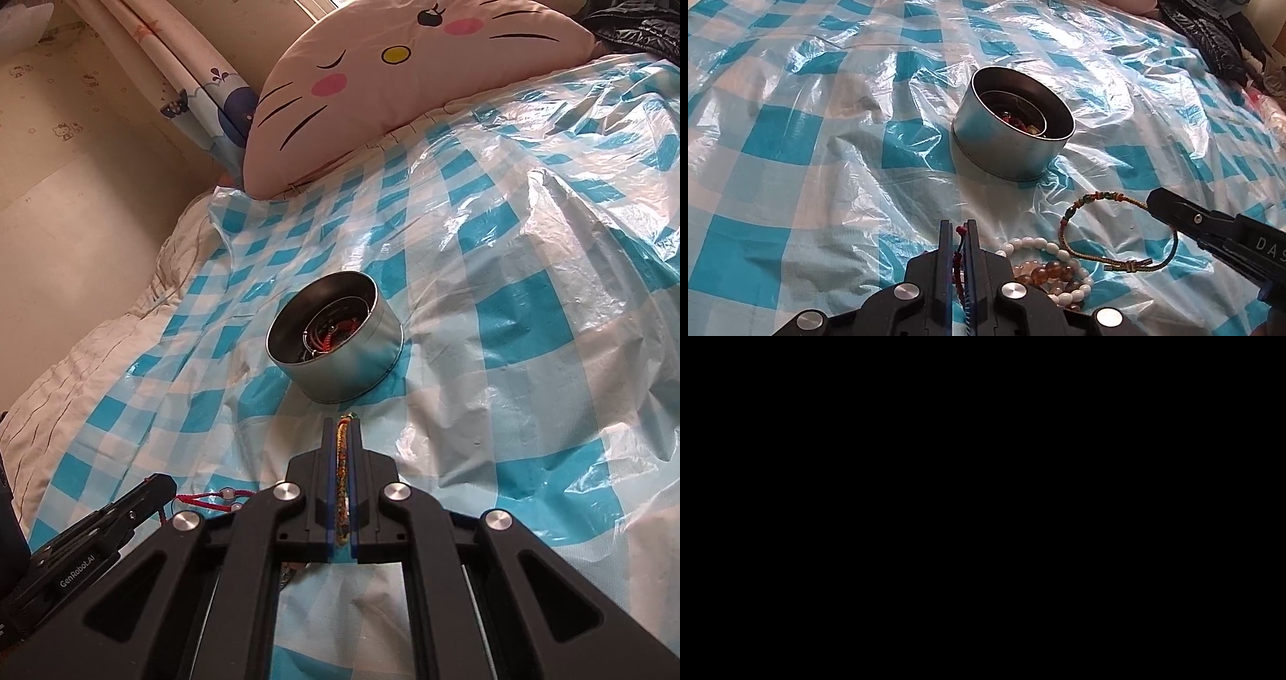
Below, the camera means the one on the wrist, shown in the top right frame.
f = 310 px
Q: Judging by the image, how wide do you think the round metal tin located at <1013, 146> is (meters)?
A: ~0.089 meters
